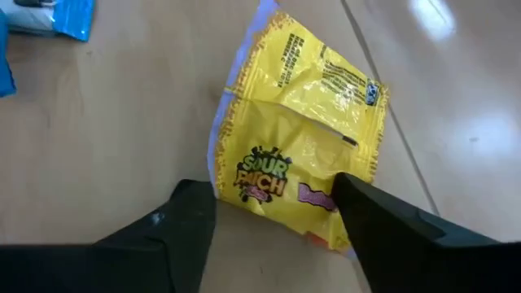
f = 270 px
If a visual-servo error is the yellow candy packet at (297, 129)'s pixel position minus the light blue-white candy packet at (45, 17)'s, does the x part of that error point right or left?
Answer:
right
If I want to set a napkin beside the yellow candy packet at (297, 129) on the side away from the light blue-white candy packet at (45, 17), which side of the yellow candy packet at (297, 129) is that in the image, left or right?
Answer:
right
